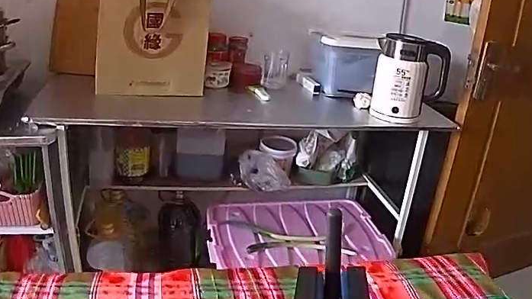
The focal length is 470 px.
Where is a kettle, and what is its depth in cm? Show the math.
Position in the image: (401, 70)
Endpoints: (404, 122), (417, 36)
Apparent size = √((417 - 404)² + (122 - 36)²) = 87 px
Physical size ≈ 24.7 cm
Depth = focal length · physical size / apparent size = 470 · 24.7 / 87 = 133.4 cm
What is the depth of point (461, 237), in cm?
168.0
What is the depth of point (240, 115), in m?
1.203
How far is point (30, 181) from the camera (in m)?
1.031
